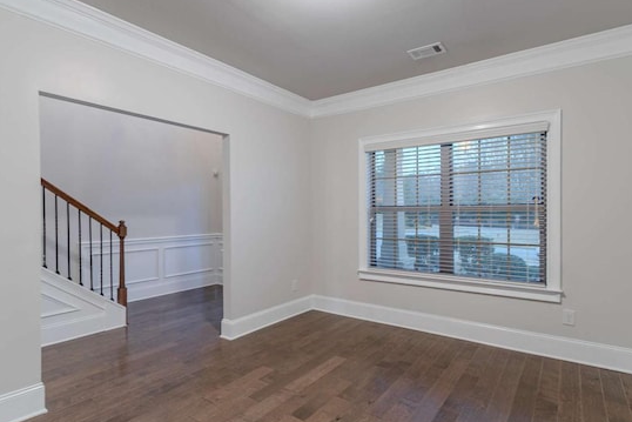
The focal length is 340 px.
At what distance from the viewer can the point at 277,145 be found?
4.06 meters

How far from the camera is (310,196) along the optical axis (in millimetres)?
4517

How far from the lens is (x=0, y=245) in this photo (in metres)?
2.17

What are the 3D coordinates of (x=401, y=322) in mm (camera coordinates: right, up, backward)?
(964, -1254, -3724)

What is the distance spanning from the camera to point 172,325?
13.1ft

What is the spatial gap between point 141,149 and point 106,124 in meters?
0.56

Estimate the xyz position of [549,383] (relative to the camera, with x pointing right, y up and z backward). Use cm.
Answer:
(174, -129, -240)

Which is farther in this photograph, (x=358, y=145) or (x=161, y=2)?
(x=358, y=145)

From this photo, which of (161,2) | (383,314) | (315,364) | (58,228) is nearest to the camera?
(161,2)

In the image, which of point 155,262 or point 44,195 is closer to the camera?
point 44,195

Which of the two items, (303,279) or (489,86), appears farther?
(303,279)

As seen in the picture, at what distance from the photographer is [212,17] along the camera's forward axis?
2532mm

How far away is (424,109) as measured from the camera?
358 centimetres

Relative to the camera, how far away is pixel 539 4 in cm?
225

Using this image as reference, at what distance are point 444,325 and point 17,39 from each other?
4067 millimetres

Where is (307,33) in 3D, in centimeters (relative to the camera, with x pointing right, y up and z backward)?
(-6, 141, -273)

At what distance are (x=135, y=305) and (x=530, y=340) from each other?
4.89 m

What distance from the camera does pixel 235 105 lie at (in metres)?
3.58

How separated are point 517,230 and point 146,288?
507 cm

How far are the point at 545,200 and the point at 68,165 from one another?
5649 millimetres

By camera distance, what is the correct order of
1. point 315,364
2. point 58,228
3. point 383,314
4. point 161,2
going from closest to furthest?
point 161,2 → point 315,364 → point 383,314 → point 58,228

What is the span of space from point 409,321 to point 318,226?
1625 millimetres

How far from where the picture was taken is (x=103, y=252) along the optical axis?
4.88 metres
